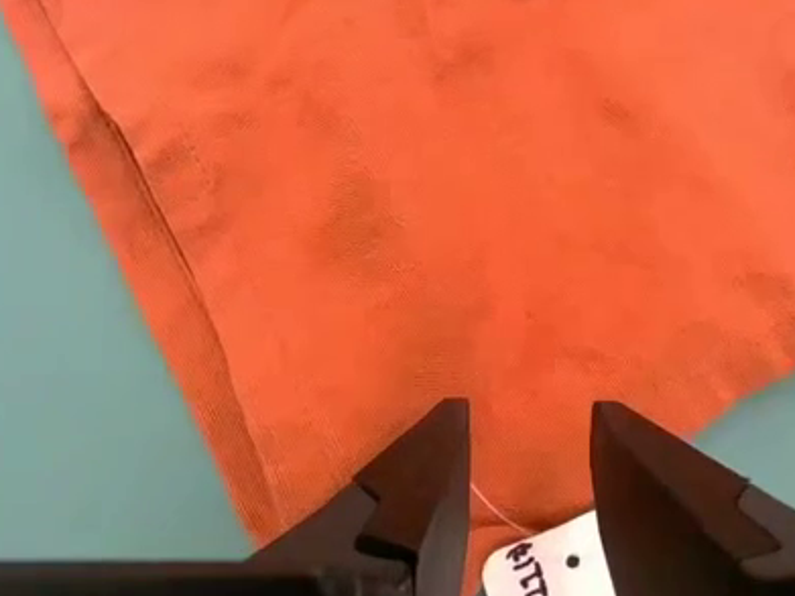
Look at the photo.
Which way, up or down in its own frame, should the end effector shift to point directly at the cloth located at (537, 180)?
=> up
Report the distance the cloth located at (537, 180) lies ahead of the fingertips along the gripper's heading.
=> around 67 mm
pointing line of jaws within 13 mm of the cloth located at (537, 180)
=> no
